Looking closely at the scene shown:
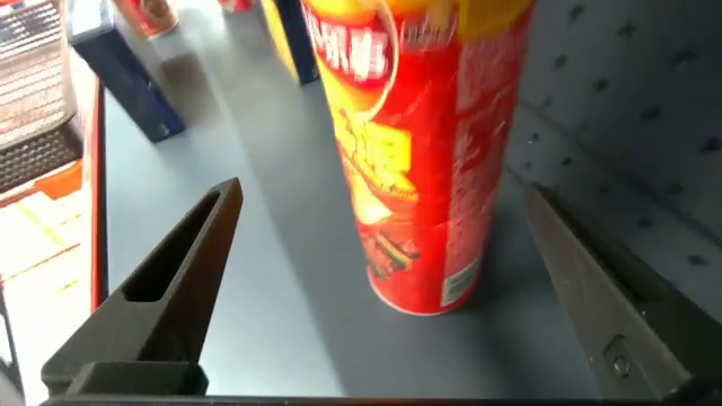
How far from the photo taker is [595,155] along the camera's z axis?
19.8 cm

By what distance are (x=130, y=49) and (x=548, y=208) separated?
0.317m

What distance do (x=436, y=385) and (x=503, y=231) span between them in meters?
0.112

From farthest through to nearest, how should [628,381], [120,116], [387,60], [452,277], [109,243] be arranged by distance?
[120,116]
[109,243]
[452,277]
[387,60]
[628,381]

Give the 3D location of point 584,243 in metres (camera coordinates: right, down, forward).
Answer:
(0.057, 0.010, 0.093)

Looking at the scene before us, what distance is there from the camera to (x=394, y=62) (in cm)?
9.7

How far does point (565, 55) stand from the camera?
0.185 meters

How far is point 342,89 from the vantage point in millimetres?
112

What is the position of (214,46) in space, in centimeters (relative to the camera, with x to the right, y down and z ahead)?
(-17.8, -19.0, 44.7)

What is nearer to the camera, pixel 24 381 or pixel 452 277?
pixel 452 277

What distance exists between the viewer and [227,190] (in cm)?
11.0

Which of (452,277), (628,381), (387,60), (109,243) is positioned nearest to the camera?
(628,381)

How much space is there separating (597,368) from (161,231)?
29.7 centimetres

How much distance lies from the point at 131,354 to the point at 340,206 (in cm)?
22.8

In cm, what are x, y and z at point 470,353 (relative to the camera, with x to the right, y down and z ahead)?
(6.3, 8.7, 20.9)

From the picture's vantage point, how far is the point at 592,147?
0.646 feet

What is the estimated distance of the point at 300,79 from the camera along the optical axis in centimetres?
37.6

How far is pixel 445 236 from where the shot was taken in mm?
157

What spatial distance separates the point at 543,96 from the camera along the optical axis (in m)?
0.211

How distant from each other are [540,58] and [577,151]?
56mm

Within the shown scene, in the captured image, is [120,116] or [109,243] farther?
[120,116]
